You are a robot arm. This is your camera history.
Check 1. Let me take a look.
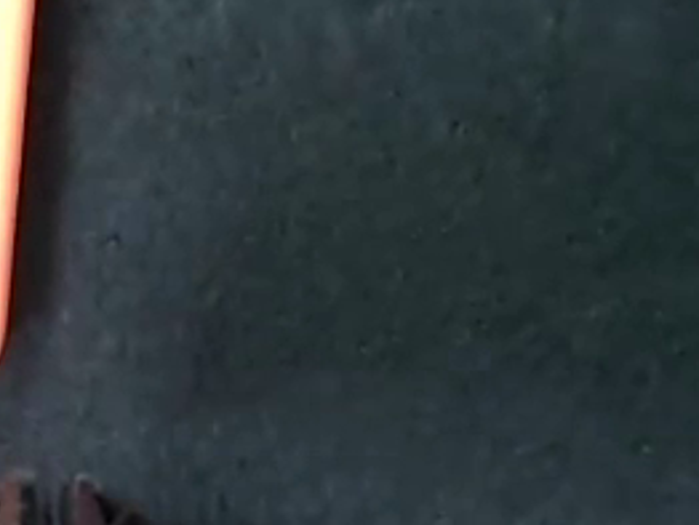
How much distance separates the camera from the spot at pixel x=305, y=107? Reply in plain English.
It's 137 millimetres away.
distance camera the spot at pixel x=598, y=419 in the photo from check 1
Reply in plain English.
I'd say 150 millimetres.
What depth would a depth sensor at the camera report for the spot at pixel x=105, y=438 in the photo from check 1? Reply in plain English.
The camera is 141 millimetres from the spot at pixel x=105, y=438 in the photo from check 1.
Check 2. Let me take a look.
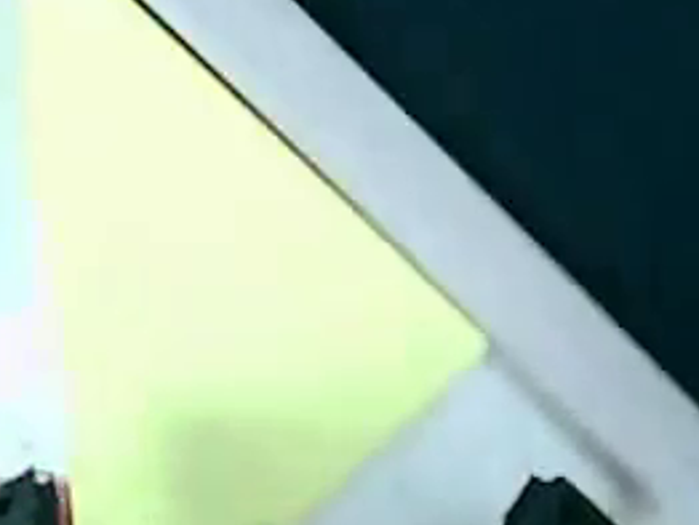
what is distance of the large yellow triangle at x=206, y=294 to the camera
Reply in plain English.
I'd say 151 millimetres.
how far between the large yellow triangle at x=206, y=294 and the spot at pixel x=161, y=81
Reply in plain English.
I'd say 27 millimetres.
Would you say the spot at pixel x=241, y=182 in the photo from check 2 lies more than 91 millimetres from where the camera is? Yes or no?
yes
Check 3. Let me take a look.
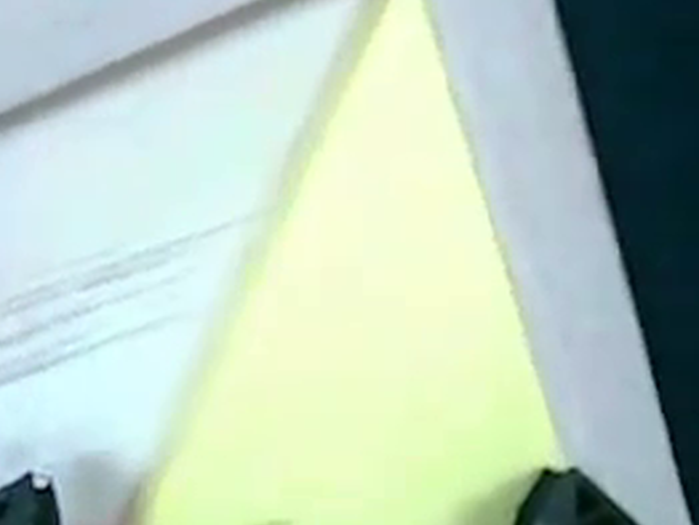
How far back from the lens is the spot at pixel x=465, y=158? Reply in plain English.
I'd estimate 122 millimetres.
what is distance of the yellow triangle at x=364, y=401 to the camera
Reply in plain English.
130 millimetres or so.
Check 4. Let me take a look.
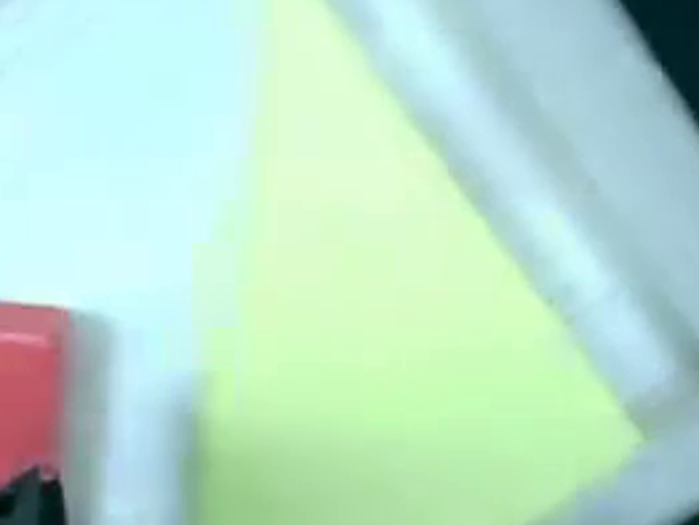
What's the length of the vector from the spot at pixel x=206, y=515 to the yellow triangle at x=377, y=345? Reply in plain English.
Close to 31 millimetres.
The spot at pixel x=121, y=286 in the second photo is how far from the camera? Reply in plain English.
Somewhere near 149 millimetres.
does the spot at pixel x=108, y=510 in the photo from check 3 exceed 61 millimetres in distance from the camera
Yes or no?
yes
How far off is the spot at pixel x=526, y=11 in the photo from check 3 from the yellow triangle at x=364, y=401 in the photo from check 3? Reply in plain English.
Straight line: 42 millimetres.
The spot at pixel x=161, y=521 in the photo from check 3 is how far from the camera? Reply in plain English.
About 131 millimetres from the camera.
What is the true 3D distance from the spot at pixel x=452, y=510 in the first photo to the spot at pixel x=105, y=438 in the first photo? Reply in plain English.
Best guess: 43 millimetres.
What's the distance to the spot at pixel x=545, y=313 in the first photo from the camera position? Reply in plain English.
About 146 millimetres.
